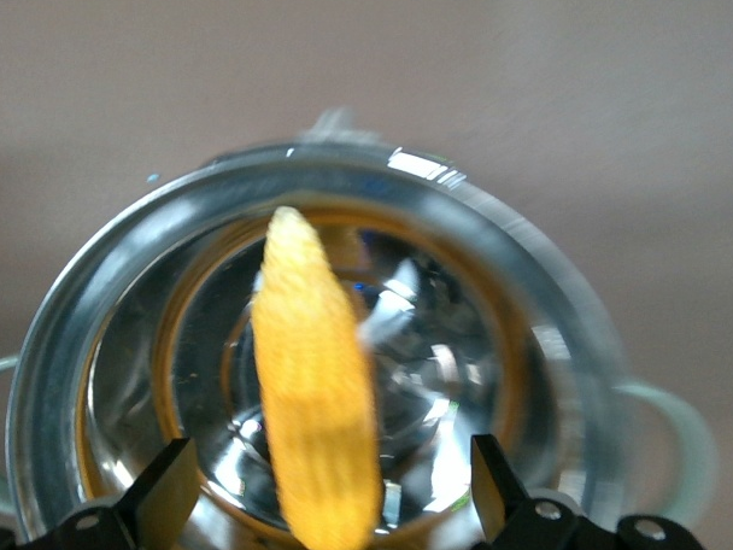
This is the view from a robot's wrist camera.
Of pixel (716, 249) and pixel (150, 422), the camera is farther from pixel (716, 249).
Relative to pixel (432, 388), pixel (30, 235) is further back by four centimetres.
Of pixel (375, 104) and pixel (347, 221), the camera is farther from pixel (375, 104).
The direct distance between pixel (375, 104) and pixel (30, 235) works out to twenty-five centimetres.
As the crow flies, pixel (716, 249) to pixel (432, 388) is nineteen centimetres.
